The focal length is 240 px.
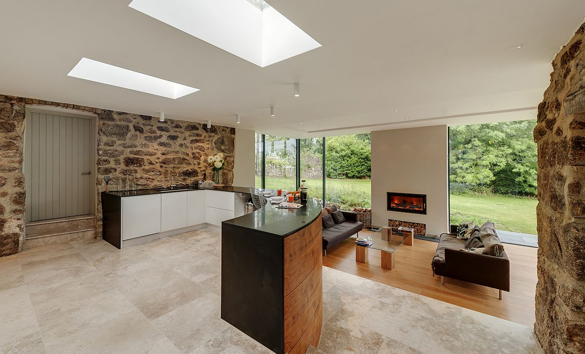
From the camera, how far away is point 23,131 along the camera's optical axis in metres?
3.59

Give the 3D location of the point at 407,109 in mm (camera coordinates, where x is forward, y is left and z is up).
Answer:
(4160, -2027, 1197)

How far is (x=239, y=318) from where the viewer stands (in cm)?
180

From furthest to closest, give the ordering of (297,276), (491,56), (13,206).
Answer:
(13,206)
(491,56)
(297,276)

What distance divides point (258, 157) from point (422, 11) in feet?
21.7

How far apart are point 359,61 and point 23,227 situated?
5.29 metres

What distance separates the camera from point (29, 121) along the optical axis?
3936 mm

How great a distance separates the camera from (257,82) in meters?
2.75

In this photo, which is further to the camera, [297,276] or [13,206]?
[13,206]

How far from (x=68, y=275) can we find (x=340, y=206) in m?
6.54

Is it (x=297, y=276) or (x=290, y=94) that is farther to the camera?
(x=290, y=94)

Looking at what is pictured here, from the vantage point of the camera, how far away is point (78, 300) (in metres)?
2.34

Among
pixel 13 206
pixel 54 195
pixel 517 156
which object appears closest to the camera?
pixel 13 206

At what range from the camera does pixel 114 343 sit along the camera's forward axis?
1775mm

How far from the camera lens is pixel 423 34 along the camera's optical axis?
172 cm

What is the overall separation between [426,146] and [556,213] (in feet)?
15.0

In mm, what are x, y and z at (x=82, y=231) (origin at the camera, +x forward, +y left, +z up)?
(4195, 3738, -972)

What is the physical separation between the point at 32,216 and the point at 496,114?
849 cm

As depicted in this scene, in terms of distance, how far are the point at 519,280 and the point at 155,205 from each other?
6.00 meters

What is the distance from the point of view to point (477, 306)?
2812 millimetres

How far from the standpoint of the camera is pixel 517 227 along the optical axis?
553 centimetres

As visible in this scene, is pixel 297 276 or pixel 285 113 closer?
pixel 297 276

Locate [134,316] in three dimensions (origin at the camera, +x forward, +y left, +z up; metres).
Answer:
(2.11, 1.41, -1.25)
